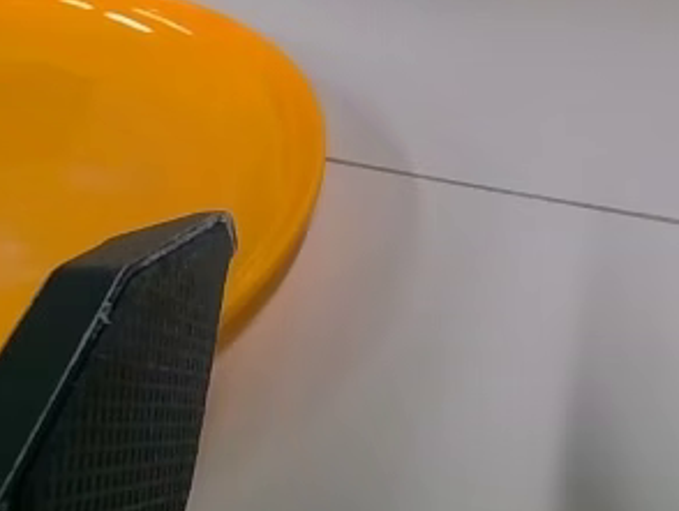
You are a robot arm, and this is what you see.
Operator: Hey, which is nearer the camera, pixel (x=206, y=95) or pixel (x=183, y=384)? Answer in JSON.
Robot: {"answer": "pixel (x=183, y=384)"}
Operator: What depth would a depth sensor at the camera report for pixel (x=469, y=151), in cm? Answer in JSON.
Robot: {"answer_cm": 29.6}
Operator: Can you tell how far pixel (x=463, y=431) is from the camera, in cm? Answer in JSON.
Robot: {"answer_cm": 20.4}
